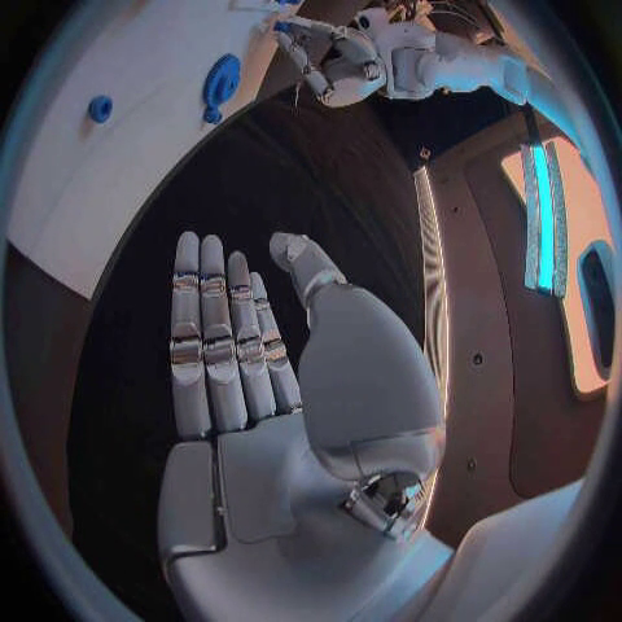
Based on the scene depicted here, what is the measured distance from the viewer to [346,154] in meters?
1.046

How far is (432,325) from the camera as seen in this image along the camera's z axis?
143.9 cm

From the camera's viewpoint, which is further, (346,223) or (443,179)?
(443,179)

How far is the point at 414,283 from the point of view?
1.461 metres

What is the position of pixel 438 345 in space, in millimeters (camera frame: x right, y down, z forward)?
(1251, 268, 1358)

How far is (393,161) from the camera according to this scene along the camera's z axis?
1.623m

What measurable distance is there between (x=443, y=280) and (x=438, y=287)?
0.103m

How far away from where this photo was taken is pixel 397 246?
1314 millimetres

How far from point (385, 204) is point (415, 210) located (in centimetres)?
90.3

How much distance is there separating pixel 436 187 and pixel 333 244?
86.59 inches

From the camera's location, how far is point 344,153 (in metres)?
1.029

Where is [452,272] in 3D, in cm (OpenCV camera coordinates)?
(155.0, -31.4, 144.5)

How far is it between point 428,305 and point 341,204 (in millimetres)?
1267

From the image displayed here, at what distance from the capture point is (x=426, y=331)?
144.8 centimetres

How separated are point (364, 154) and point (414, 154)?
1.578m

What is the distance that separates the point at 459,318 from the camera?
4.253 feet

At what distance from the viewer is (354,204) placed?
1011 millimetres

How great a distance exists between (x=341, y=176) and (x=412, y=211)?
1.307 metres

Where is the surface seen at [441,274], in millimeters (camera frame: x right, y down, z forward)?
(1464, -311, 1545)
